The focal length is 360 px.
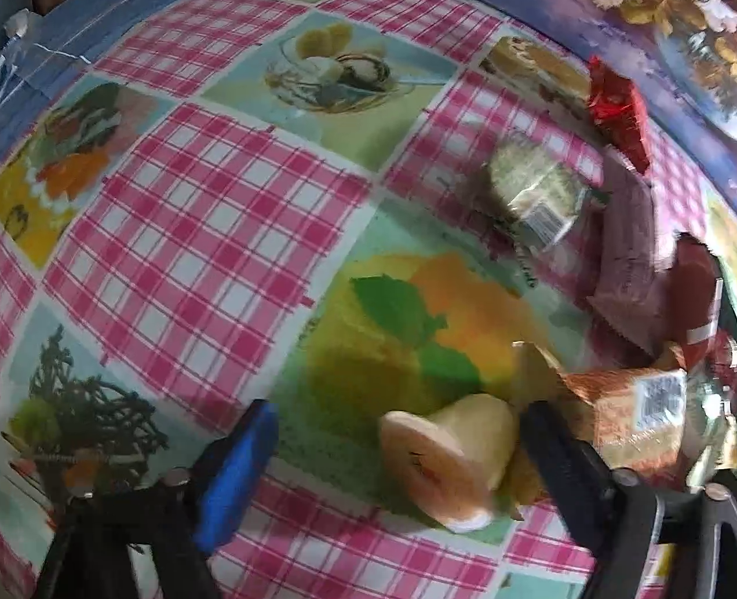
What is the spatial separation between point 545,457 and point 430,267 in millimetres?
87

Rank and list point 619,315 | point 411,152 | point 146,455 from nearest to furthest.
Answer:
point 146,455
point 619,315
point 411,152

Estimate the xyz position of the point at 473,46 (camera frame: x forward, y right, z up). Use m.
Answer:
(0.204, 0.072, 0.187)

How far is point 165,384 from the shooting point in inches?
4.58

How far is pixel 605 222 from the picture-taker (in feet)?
0.508

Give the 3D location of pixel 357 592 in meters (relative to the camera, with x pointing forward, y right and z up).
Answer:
(0.101, -0.007, -0.111)

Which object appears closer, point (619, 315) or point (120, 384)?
point (120, 384)

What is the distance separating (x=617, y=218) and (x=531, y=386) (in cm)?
10.6

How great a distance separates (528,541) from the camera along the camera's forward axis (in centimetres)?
11.5

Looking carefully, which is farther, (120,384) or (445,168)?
(445,168)

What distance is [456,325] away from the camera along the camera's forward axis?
0.457 ft

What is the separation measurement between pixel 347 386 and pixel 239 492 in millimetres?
58

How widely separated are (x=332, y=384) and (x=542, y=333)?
93mm

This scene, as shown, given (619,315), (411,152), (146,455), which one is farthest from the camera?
(411,152)

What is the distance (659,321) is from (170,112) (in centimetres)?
27.2

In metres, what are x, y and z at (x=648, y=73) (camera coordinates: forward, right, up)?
(0.204, 0.256, 0.220)

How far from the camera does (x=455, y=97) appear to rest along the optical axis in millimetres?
182

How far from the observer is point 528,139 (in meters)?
0.153

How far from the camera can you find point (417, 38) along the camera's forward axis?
195 millimetres

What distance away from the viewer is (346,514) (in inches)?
4.41

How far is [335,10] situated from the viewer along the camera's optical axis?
0.197 metres

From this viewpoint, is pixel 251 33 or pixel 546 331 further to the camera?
pixel 251 33

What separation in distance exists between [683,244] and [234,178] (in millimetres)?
236
